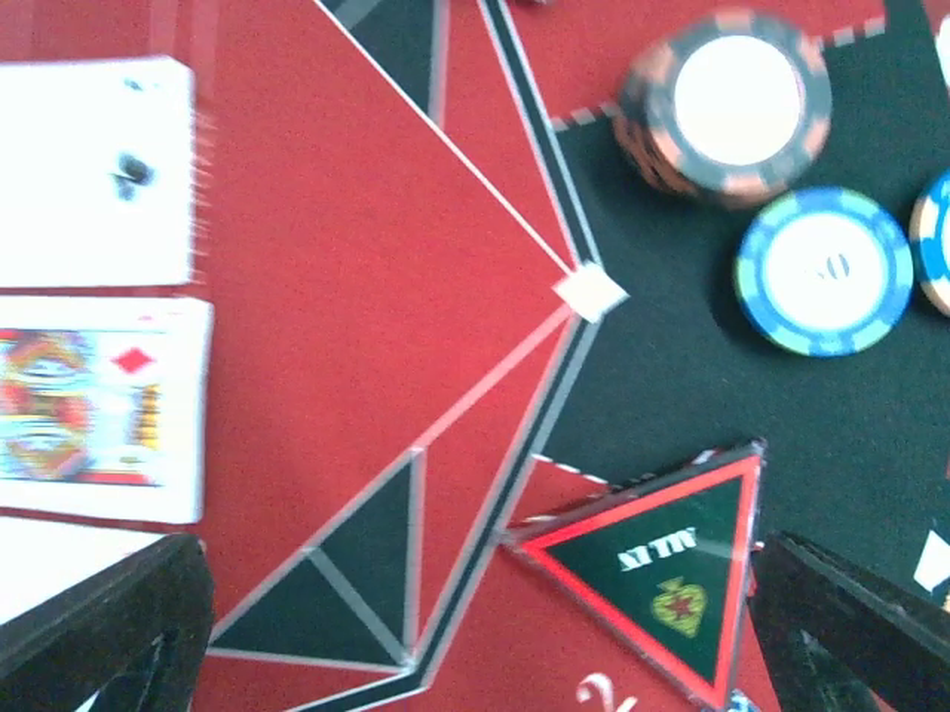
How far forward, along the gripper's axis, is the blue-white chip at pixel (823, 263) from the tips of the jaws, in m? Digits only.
0.063
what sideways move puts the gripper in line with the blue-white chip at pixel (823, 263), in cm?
right: 8.2
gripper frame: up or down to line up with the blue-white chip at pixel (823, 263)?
up
